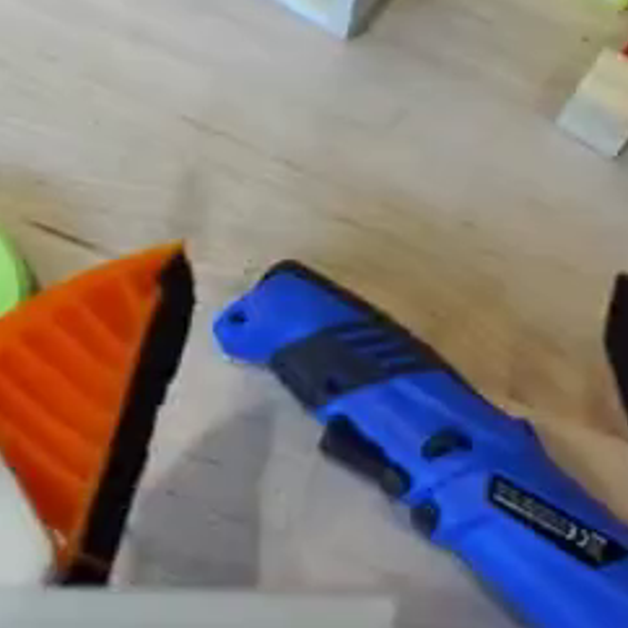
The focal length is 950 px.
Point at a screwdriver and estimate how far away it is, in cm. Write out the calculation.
Location: (445, 471)
Edges: (425, 537), (525, 421)
Size in pixels = √((525 − 425)² + (537 − 421)²) = 153 px
Actual size ≈ 5.2 cm
Depth = focal length × actual size ÷ size in pixels = 950 × 5.2 ÷ 153 = 32.3 cm
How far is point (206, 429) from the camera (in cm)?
34.7
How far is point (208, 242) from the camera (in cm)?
37.5
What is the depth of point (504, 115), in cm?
41.9
